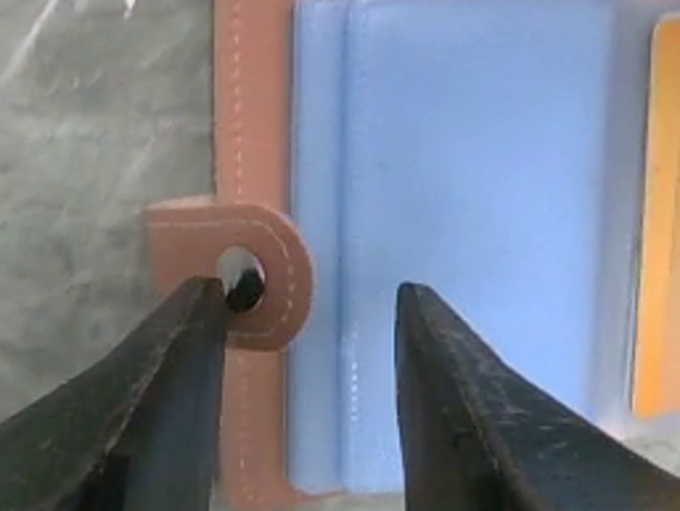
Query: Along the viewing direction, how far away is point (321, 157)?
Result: 18.6 centimeters
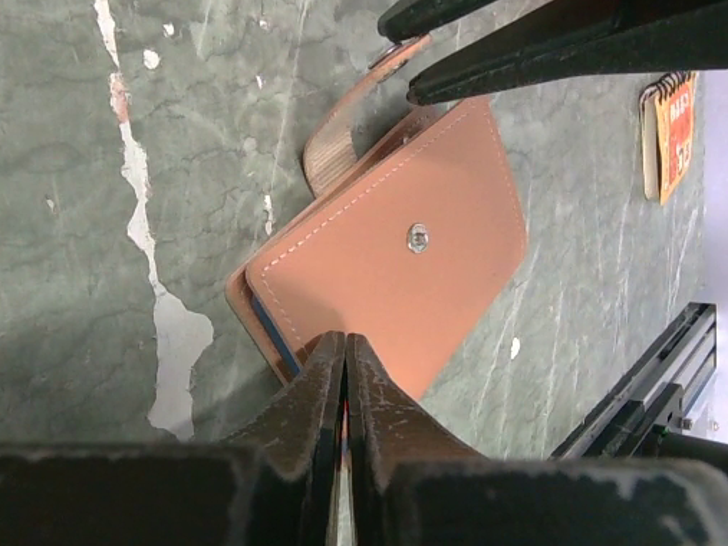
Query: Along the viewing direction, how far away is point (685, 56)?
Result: 11.0 centimeters
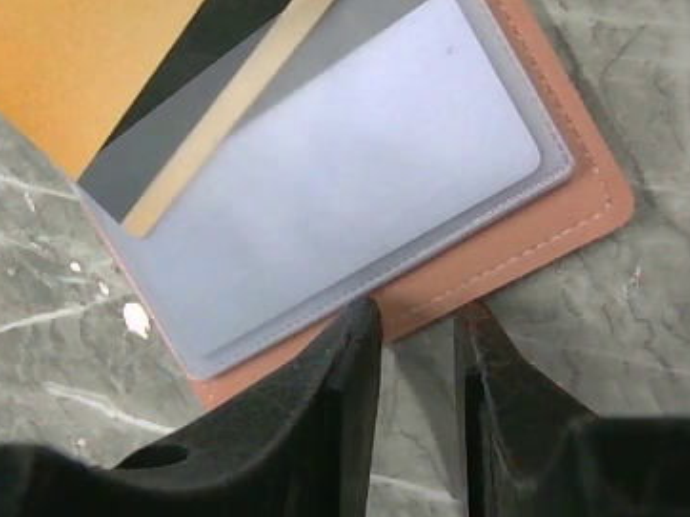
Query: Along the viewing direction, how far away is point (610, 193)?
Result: 13.4 centimeters
